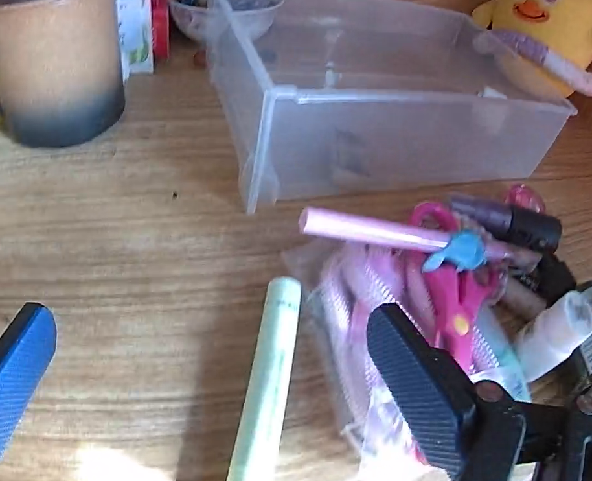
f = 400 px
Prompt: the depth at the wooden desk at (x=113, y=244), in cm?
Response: 18.5 cm

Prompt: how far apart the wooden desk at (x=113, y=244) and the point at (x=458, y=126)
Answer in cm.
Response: 20.2 cm

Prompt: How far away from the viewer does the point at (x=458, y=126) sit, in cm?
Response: 21.4 cm

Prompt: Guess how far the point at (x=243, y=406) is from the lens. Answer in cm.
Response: 14.5 cm

